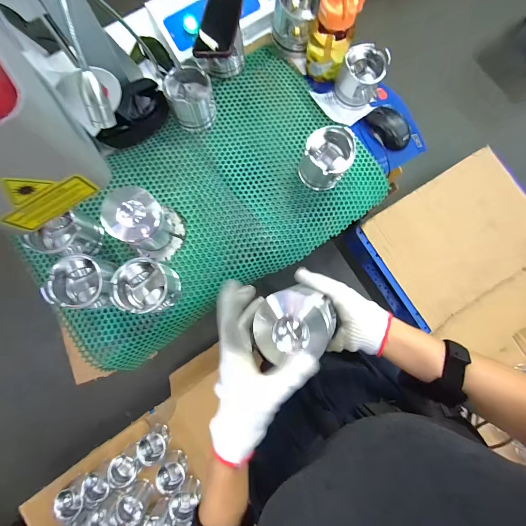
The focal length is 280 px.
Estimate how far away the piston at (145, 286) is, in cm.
49.2
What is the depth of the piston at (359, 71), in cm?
60.2
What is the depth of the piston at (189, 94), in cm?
56.4
